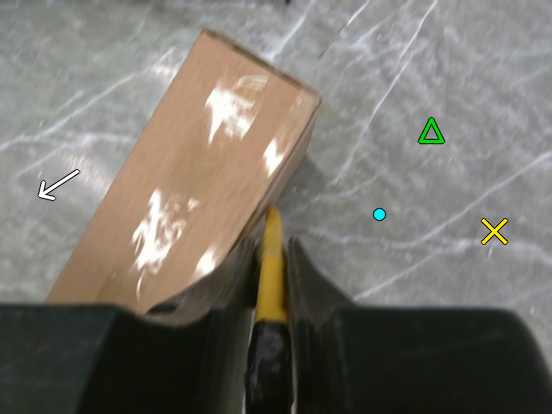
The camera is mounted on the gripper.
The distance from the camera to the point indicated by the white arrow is 32.8cm.
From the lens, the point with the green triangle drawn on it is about 33.2cm away.
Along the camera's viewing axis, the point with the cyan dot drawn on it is 33.6cm out.
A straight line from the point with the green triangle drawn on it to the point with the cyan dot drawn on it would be 9.7cm long.
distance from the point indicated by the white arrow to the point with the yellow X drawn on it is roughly 45.1cm
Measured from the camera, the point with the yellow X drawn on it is 33.9cm away.
